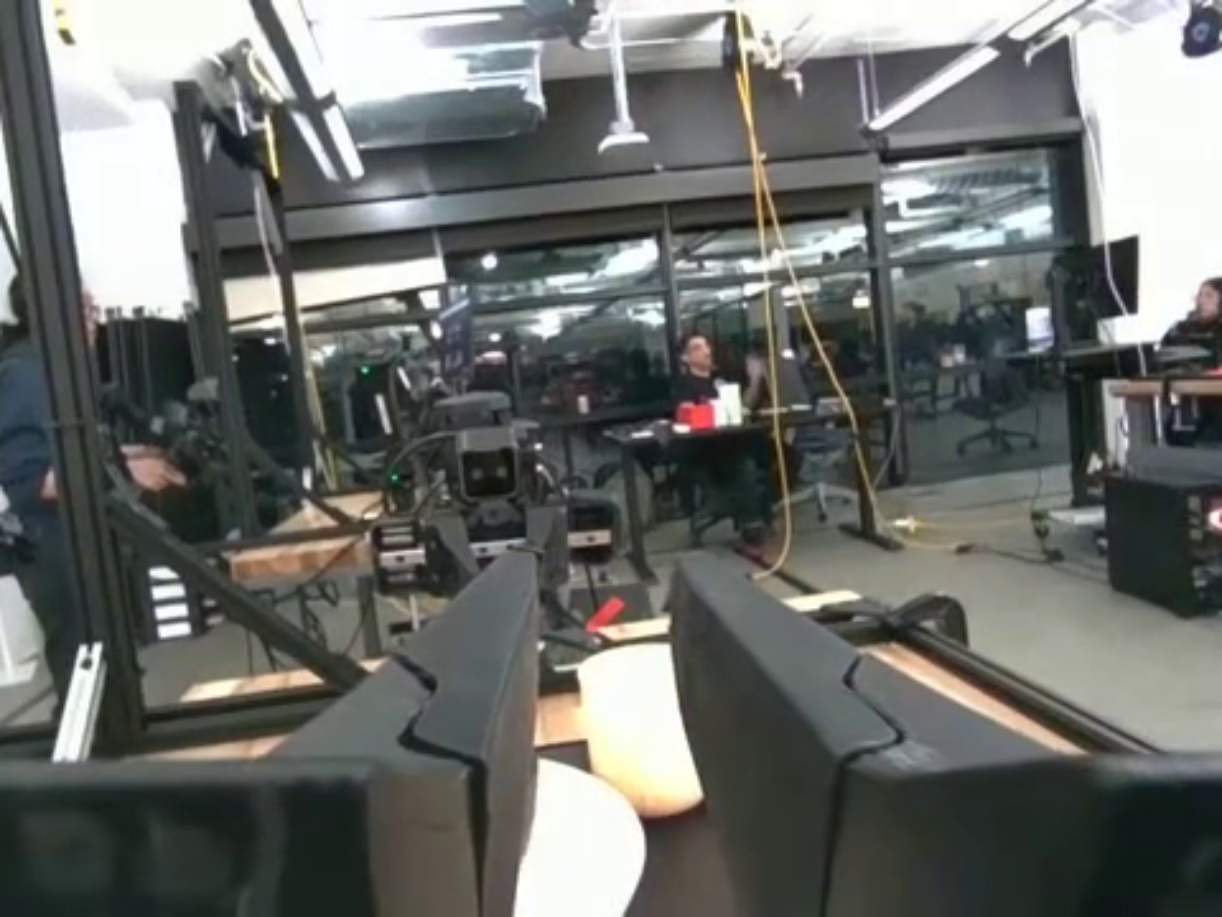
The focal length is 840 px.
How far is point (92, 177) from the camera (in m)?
3.586
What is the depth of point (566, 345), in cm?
459.0
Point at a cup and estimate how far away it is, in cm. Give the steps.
Position in the image: (640, 755)
Edge pixels: (617, 648), (655, 817)
Size in the image = sqrt((655 - 617)^2 + (817 - 648)^2) = 173 px
Actual size ≈ 10.7 cm
Depth = focal length * actual size / size in the image = 840 * 10.7 / 173 = 52.0 cm
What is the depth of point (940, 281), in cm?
478.4
